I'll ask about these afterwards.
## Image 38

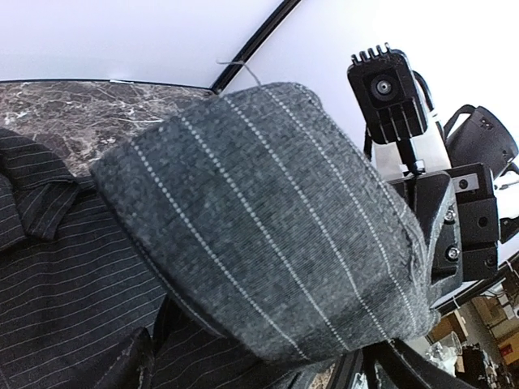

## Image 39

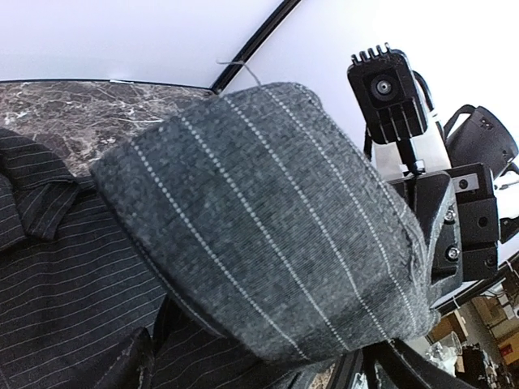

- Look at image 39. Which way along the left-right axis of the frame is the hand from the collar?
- Right
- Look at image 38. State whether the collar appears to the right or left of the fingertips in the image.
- Left
